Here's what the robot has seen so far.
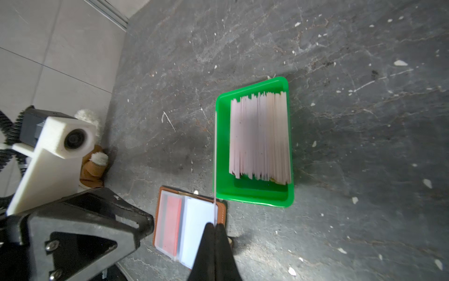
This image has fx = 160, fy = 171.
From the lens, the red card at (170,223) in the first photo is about 28 cm away.
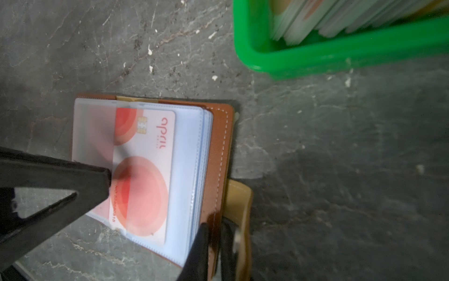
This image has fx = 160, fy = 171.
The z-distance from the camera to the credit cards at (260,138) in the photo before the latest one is 17 cm.
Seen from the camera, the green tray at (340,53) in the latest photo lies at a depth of 4 cm.
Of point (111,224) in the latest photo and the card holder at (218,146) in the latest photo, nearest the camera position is the card holder at (218,146) in the latest photo.
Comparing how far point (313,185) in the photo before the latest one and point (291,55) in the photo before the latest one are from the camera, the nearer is point (313,185) in the photo before the latest one.
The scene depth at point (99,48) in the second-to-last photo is 62 cm.
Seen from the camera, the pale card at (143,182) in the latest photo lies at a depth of 11 cm.
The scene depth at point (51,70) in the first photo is 52 cm.
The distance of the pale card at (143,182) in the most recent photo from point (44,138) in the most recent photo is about 17 cm.
